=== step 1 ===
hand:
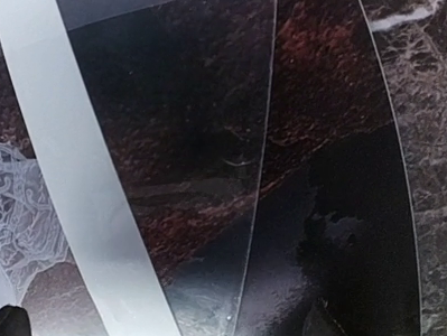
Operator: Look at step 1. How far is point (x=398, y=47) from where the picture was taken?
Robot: 10.3 centimeters
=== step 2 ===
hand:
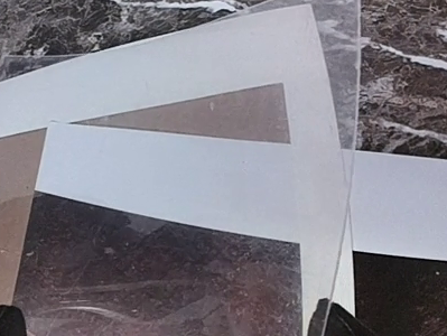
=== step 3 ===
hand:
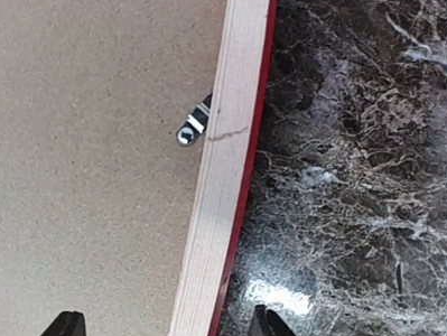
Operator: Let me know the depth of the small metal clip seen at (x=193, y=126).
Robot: 17.2 centimeters
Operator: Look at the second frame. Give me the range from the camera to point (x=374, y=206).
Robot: 18.2 centimeters
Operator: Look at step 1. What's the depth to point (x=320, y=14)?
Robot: 10.2 centimeters
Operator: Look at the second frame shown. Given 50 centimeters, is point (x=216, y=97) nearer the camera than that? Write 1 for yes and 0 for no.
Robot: 1
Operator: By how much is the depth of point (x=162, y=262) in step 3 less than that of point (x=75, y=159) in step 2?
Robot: 5.4 centimeters
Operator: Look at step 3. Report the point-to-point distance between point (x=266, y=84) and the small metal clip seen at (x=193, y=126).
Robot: 3.9 centimeters
